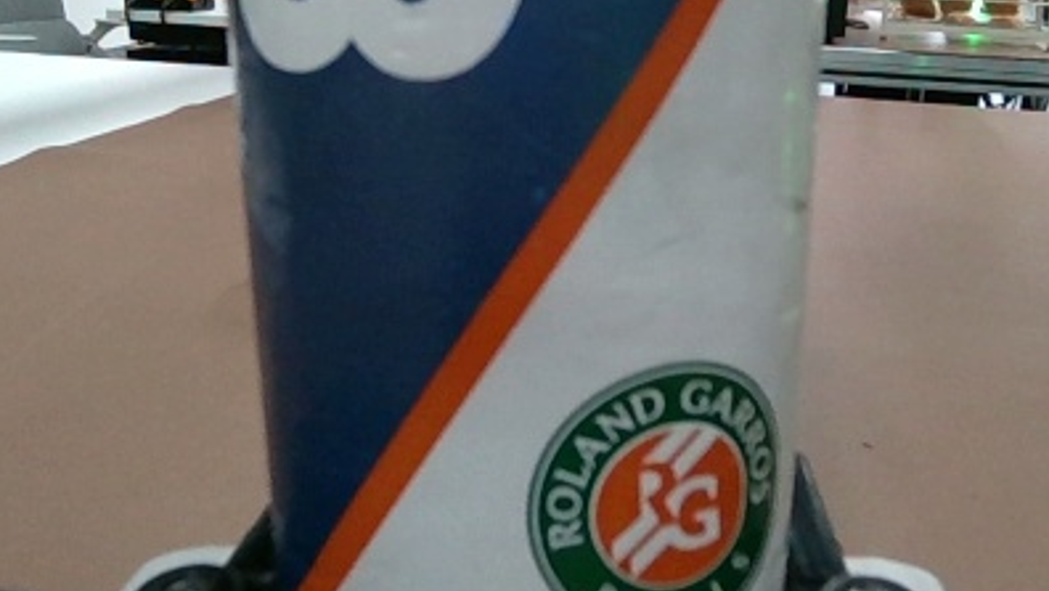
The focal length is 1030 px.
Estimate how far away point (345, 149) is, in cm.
9.6
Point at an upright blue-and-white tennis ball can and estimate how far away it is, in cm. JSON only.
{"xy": [531, 160], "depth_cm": 9.3}
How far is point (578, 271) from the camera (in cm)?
9.6
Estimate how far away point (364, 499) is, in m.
0.104
